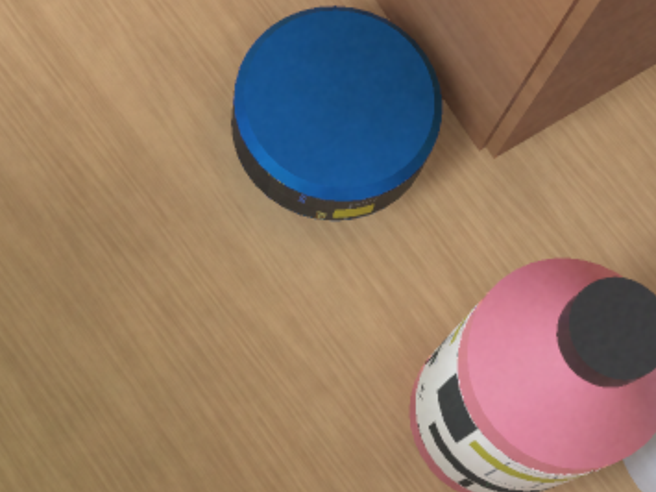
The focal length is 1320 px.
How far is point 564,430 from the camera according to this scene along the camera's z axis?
1.339 feet

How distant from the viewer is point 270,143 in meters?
0.519

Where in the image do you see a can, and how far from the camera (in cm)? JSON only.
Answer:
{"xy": [335, 113], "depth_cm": 52.6}

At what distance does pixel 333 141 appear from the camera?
0.522 meters

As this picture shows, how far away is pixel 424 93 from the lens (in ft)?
1.747

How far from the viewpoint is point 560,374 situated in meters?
0.398
